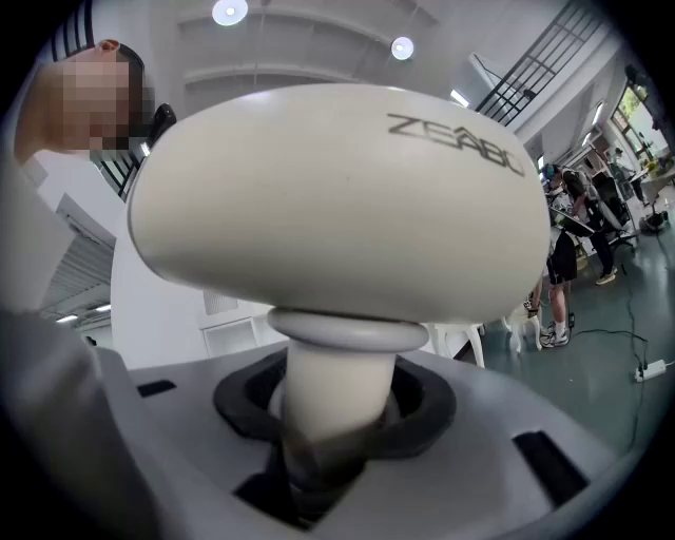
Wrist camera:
What's the distance to the spot at <477, 334> from the camera position (inches)? Format: JSON
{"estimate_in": 40.3}
Along the viewing direction, how far away is the spot at <449, 336> (inches)? Format: JSON
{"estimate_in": 53.2}
Calculate the distance from the spot at <210, 307> to the spot at <282, 336>. (in inches) Format: JSON
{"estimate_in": 20.3}
Out of the spot at <258, 324> and the spot at <238, 312>, which is closer in? Format: JSON
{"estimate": "spot at <238, 312>"}
Please tell me the depth of the spot at <236, 312> as seen from the camera. (in inches) Format: JSON
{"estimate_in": 29.7}
What is the distance between the camera and the spot at <282, 336> (inches)? Format: JSON
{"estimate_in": 40.7}
Distance of the spot at <210, 307> from the lens (inches)? Format: JSON
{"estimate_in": 28.0}
